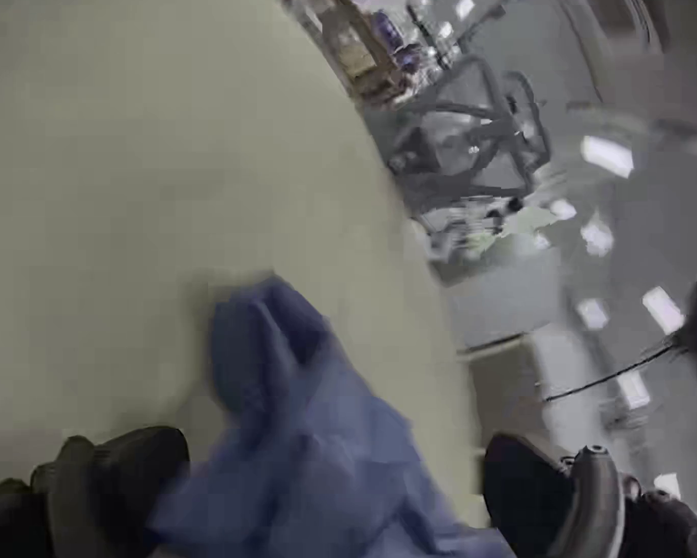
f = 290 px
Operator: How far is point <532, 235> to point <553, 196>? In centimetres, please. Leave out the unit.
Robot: 285
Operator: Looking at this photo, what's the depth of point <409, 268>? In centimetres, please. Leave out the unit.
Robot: 65
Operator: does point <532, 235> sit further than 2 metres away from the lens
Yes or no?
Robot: Yes.
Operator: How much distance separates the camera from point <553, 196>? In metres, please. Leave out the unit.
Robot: 5.14
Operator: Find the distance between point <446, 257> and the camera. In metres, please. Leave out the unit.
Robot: 3.85
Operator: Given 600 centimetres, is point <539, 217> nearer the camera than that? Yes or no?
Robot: Yes.
